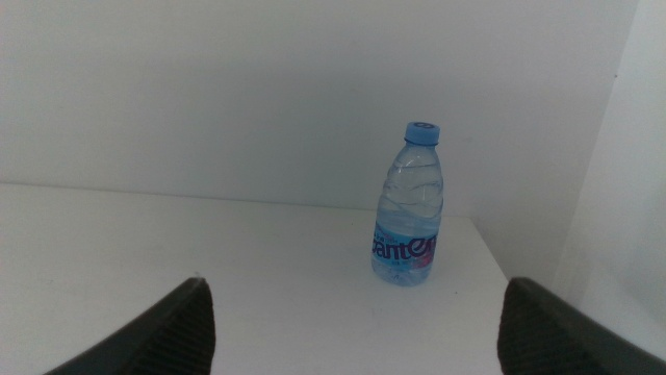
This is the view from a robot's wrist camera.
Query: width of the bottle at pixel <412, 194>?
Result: ~6.0 cm
